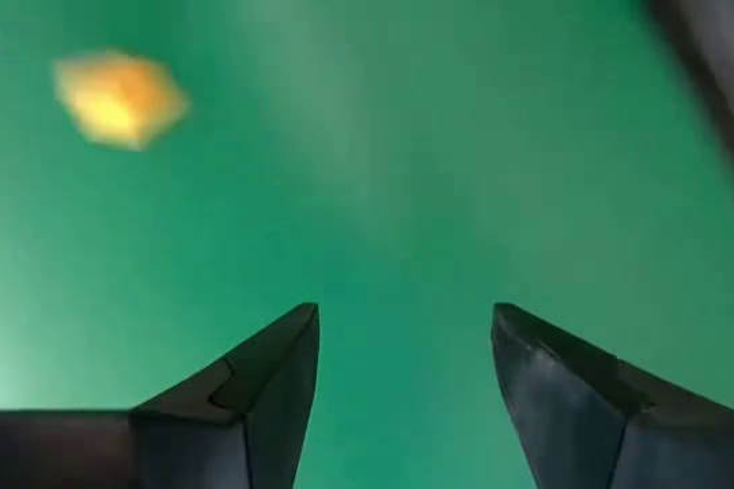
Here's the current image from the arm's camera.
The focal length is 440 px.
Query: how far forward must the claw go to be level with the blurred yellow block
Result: approximately 14.5 centimetres
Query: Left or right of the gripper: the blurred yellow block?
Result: left
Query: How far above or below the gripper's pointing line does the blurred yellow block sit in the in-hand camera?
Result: up 5.1 centimetres
